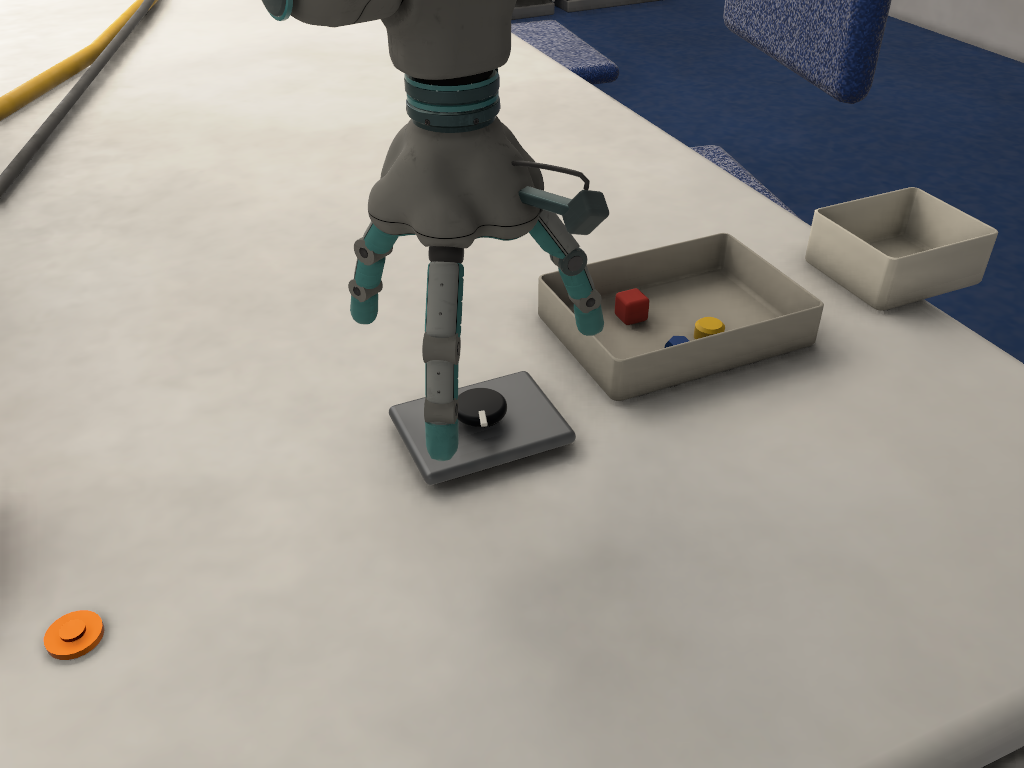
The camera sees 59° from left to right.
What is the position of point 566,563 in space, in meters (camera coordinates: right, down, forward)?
(0.039, 0.127, 0.643)

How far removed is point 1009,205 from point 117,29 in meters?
2.524

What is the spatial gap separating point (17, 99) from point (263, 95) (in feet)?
1.183

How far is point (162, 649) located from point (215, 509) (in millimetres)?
127

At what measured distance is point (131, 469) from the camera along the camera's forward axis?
72.6 centimetres

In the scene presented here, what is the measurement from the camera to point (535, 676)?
0.569m

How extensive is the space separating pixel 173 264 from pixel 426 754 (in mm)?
662

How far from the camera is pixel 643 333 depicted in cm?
87.1

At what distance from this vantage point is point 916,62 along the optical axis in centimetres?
390.6

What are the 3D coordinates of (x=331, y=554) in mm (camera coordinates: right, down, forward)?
(-129, 122, 652)

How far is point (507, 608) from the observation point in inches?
24.07

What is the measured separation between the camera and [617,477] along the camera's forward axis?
0.714 meters

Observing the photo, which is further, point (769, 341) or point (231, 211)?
point (231, 211)

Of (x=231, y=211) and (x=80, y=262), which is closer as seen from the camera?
(x=80, y=262)

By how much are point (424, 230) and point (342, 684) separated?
288 millimetres

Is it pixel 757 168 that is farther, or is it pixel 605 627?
pixel 757 168

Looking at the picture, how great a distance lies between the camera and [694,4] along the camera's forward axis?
4.683m

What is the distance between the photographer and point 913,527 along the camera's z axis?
669 millimetres

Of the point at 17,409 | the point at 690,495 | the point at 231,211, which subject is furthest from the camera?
the point at 231,211

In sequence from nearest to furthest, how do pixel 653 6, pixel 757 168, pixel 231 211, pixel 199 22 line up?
pixel 231 211, pixel 199 22, pixel 757 168, pixel 653 6

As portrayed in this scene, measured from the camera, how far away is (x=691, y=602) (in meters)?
0.614

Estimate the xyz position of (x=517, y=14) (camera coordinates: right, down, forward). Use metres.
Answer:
(0.027, -1.813, 4.461)

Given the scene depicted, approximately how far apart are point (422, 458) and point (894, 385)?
42.5 centimetres
